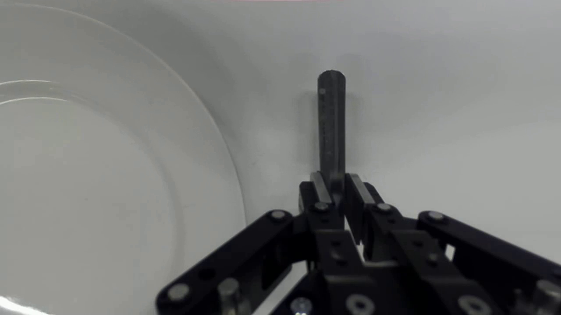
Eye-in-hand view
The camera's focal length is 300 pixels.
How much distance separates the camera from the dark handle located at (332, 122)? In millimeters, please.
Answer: From the lens, the dark handle located at (332, 122) is about 165 millimeters away.
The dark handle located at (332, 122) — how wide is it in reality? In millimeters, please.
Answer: The real-world width of the dark handle located at (332, 122) is close to 15 millimeters.
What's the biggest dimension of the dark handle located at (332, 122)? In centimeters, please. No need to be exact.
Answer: From one end to the other, the dark handle located at (332, 122) is roughly 6 centimeters.
